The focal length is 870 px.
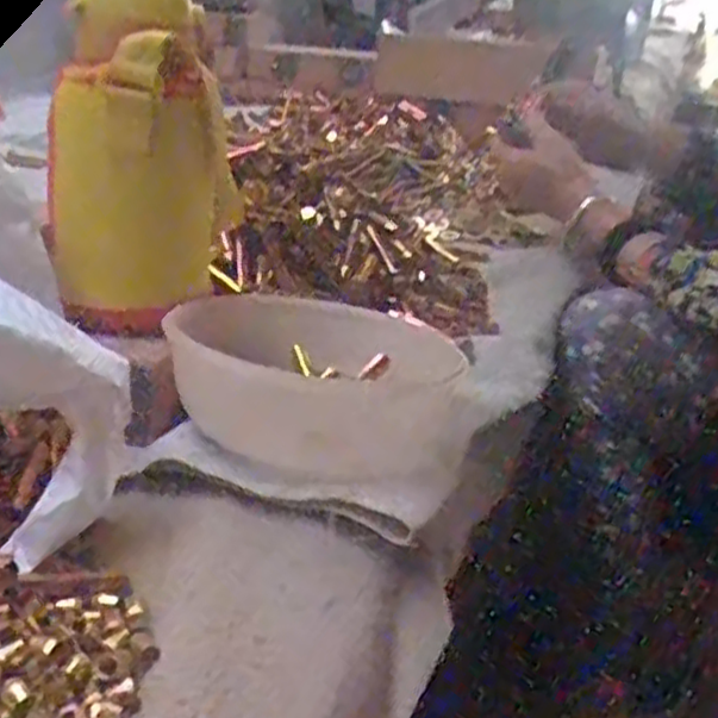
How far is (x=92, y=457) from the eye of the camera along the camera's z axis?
0.372m

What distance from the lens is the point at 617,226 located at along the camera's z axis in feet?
2.377

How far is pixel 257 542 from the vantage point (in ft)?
1.271

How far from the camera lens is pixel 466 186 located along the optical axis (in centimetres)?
96.6

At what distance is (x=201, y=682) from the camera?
1.074 feet

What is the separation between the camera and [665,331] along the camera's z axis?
0.681 metres

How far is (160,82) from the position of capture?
0.416 m

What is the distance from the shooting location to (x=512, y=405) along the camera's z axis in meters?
0.525

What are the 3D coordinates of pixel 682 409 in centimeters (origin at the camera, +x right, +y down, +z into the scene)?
(24.4, 3.8, 67.0)

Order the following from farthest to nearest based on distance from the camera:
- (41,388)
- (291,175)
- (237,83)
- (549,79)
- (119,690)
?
(237,83), (549,79), (291,175), (41,388), (119,690)

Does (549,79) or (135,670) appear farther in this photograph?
(549,79)

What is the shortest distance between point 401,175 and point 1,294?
0.578m

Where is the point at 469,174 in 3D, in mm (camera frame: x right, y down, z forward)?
(123, -206, 976)

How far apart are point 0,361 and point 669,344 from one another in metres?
0.512

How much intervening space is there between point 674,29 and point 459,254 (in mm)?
1328

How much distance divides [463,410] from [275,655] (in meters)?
0.192

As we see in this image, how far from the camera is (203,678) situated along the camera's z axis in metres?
0.329

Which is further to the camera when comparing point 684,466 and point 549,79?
point 549,79

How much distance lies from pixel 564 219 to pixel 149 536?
54.7cm

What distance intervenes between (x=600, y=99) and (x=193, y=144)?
71.9 centimetres

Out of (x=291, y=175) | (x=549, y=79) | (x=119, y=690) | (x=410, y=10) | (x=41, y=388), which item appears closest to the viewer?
(x=119, y=690)

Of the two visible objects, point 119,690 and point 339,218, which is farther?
point 339,218

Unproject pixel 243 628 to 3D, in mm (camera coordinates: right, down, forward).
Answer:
(-47, 110, 354)
